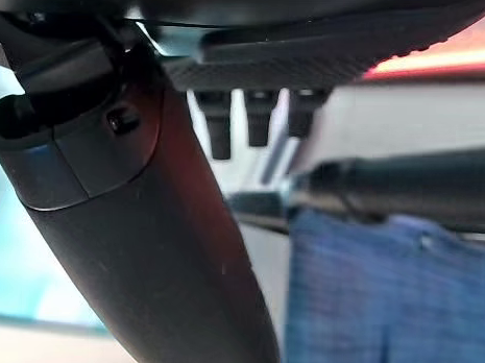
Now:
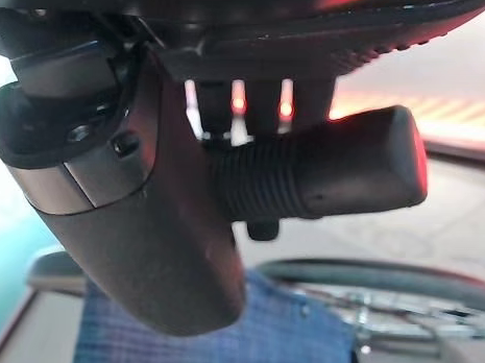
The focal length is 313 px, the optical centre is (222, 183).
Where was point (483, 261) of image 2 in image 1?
out of view
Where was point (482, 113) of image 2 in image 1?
out of view
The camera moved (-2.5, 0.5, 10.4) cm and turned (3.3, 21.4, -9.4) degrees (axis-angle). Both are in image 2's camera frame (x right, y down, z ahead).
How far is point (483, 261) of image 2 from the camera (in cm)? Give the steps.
Match in image 1: out of view, so can't triangulate
Depth ≈ 66.9 cm
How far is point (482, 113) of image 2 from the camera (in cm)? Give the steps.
Match in image 1: out of view, so can't triangulate
Depth ≈ 77.4 cm
